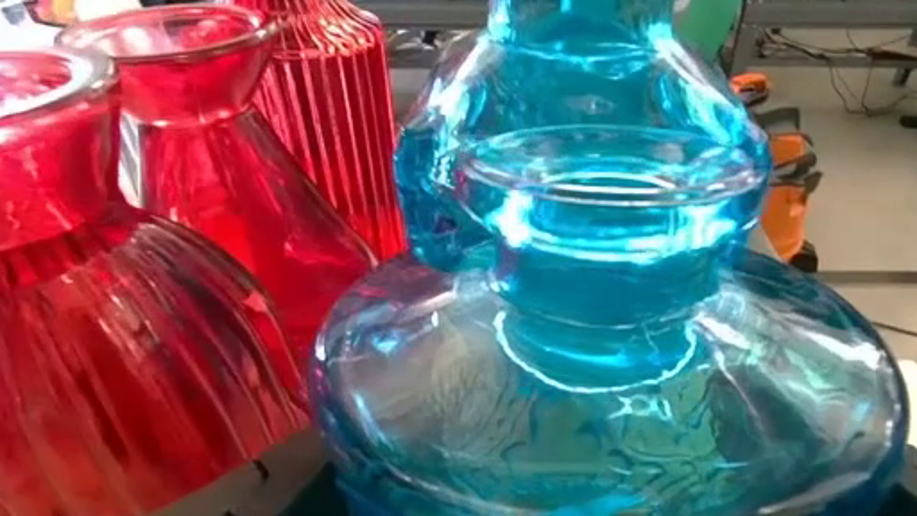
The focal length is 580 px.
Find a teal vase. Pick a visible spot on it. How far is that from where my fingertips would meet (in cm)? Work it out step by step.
Where the fingertips would meet: at (571, 408), depth ≈ 10.9 cm
Teal vase: at (611, 432), depth ≈ 6.4 cm
Forward = object depth − fingertip depth = 6.4 − 10.9 = -4.5 cm
Right of the fingertips ≈ 0.0 cm
Down from the fingertips ≈ -0.5 cm
Distance = √(forward² + right² + down²) = √((-4.5)² + 0.0² + (-0.5)²) = 4.5 cm
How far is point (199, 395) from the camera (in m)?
0.092
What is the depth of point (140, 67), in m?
0.110
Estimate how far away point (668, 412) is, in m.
0.065
